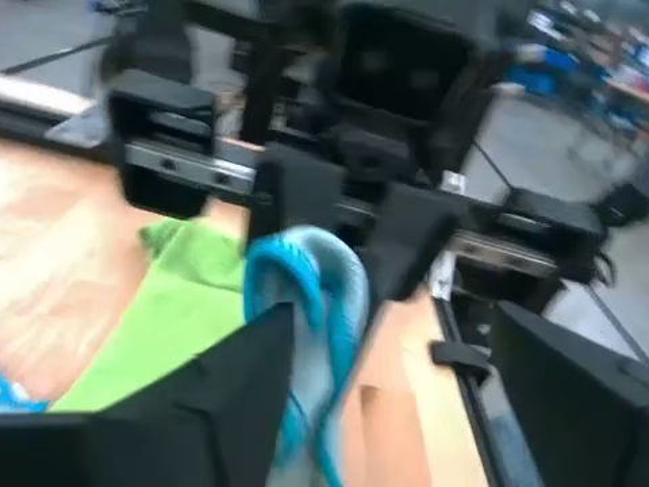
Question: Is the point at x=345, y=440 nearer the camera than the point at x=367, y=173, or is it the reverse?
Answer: The point at x=367, y=173

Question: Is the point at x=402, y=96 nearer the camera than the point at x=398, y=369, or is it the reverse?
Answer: The point at x=402, y=96

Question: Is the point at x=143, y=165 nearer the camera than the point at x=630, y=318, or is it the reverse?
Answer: The point at x=143, y=165

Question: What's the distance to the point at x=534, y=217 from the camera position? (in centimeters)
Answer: 16.3 cm

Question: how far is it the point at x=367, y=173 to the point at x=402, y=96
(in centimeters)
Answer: 3.1 cm

